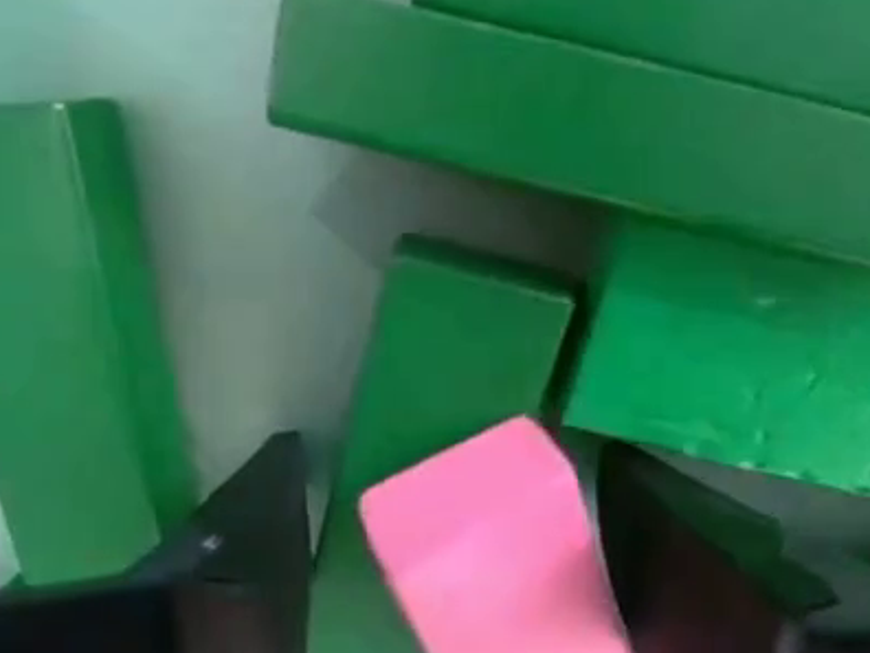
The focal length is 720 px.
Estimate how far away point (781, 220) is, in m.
0.073
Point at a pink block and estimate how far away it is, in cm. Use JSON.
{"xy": [486, 546], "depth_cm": 8.0}
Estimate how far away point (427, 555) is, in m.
0.079
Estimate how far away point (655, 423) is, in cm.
8.9
